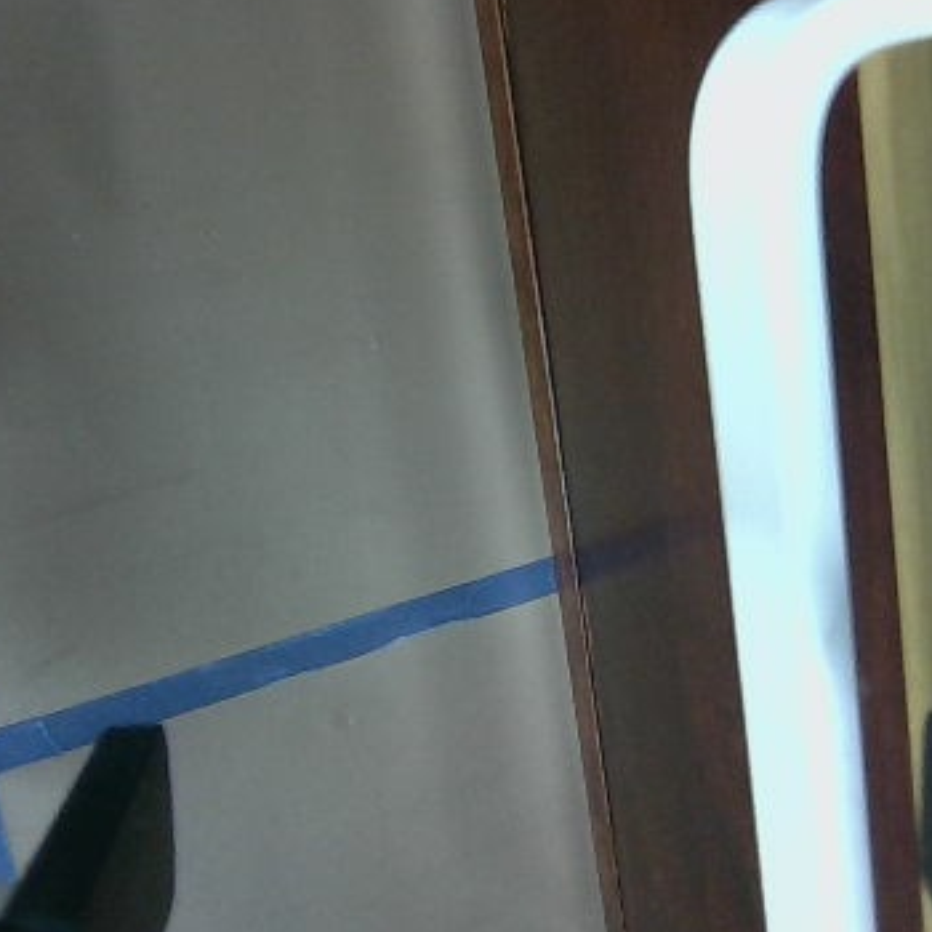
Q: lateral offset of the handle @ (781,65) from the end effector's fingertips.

Right 2.1 cm.

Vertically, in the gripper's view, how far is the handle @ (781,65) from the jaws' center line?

Up 8.5 cm.

